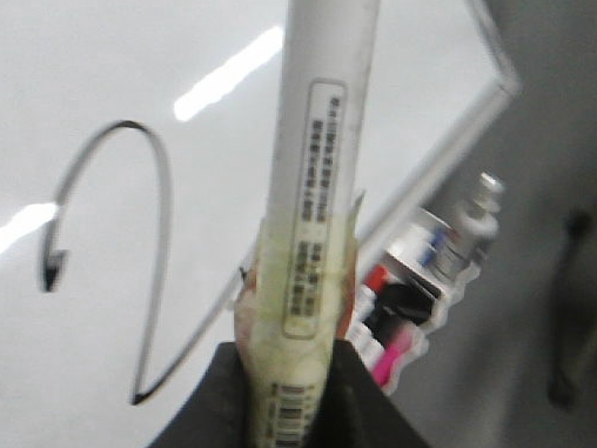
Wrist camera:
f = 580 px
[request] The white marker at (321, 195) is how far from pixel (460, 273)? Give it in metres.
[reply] ~0.563 m
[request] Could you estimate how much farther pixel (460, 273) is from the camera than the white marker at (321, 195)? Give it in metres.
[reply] ~0.534 m
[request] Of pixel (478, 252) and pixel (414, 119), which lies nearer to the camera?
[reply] Pixel (414, 119)
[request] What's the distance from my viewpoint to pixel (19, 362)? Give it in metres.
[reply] ~0.236 m
